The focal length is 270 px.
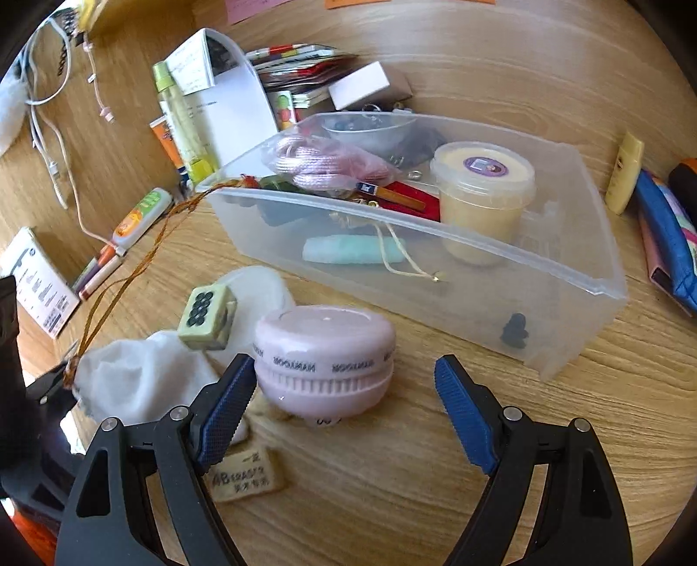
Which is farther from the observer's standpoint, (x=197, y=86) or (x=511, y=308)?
(x=197, y=86)

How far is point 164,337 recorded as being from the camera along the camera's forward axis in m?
0.134

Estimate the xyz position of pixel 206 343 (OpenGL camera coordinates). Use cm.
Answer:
(-6.9, -2.7, -12.0)

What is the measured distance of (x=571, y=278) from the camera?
6.8cm

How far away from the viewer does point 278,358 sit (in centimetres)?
8.9

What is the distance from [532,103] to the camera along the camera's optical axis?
19.4cm

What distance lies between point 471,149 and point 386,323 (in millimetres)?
133

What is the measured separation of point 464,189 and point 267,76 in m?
0.248

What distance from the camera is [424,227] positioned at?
0.094 meters

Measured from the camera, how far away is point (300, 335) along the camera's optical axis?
0.091 metres

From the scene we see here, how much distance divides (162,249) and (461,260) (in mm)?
312

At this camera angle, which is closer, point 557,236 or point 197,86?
point 557,236

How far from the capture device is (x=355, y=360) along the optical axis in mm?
89

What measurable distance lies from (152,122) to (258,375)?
0.440m

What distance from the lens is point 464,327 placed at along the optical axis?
13.1 centimetres

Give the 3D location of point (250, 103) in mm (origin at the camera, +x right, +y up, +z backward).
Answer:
(-107, 211, -238)

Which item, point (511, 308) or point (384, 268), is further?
point (384, 268)

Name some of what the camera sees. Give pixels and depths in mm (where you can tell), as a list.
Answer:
- tan eraser (244, 474): 101 mm
- blue pouch (666, 227)
- mahjong tile (207, 317): 123 mm
- cream tub (481, 191): 124 mm
- white round lid (261, 287): 150 mm
- pink round case (324, 356): 87 mm
